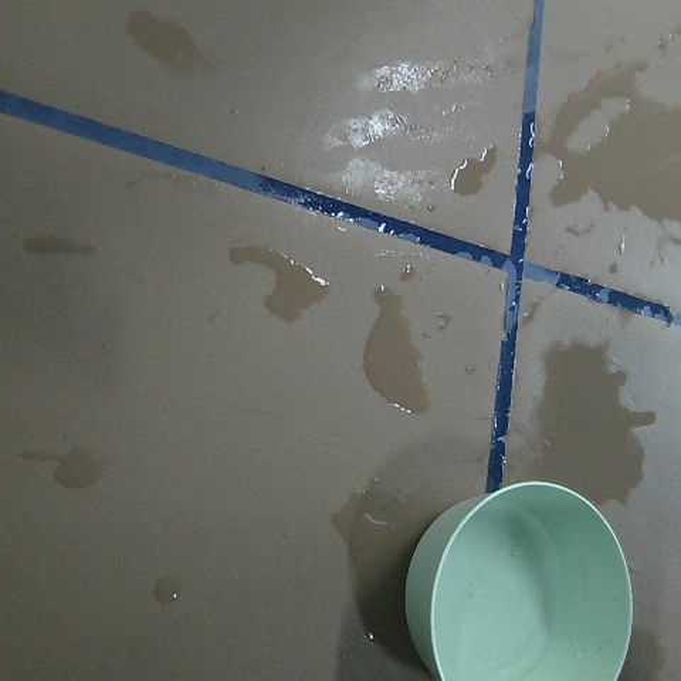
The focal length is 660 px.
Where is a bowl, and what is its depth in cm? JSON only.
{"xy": [519, 589], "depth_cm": 35.5}
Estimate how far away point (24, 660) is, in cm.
26.7
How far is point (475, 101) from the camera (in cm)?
39.2
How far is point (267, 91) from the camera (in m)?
0.340
